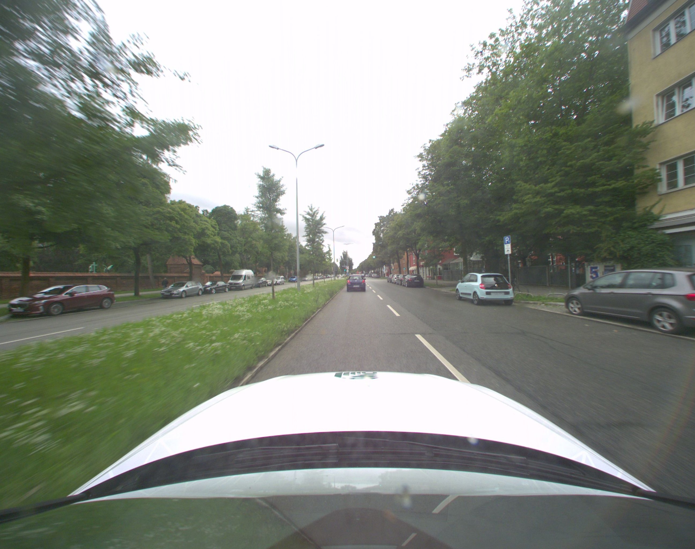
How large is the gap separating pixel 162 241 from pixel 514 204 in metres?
16.4

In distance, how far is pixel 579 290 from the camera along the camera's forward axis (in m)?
8.90

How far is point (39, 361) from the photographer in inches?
132

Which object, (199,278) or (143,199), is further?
(199,278)

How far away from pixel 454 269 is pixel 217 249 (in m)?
33.6

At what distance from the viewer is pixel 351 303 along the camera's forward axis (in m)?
13.7

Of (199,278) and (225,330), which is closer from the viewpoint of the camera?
(225,330)

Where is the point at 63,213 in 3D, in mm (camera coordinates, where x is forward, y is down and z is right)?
(3786, -851, -4198)

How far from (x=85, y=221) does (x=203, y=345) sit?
2564 millimetres

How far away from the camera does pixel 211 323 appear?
22.6ft

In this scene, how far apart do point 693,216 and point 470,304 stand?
9115 millimetres

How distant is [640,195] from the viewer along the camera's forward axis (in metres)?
12.5

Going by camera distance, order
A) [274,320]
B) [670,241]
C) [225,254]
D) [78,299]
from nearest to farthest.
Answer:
[274,320] < [670,241] < [78,299] < [225,254]

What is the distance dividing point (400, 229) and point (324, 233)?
48.4 feet

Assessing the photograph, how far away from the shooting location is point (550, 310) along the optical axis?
10258 mm

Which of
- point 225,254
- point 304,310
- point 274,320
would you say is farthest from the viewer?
point 225,254

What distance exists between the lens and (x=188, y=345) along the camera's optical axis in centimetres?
436

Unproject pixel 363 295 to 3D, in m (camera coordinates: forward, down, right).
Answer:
(18.64, 1.61, 0.79)

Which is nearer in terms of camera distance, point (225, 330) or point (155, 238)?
point (155, 238)

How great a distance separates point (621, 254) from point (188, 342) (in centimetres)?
1814

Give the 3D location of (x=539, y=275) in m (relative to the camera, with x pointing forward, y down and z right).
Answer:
(19.50, 0.21, 14.01)

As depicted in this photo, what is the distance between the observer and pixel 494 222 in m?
19.6

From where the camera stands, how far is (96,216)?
12.3 ft
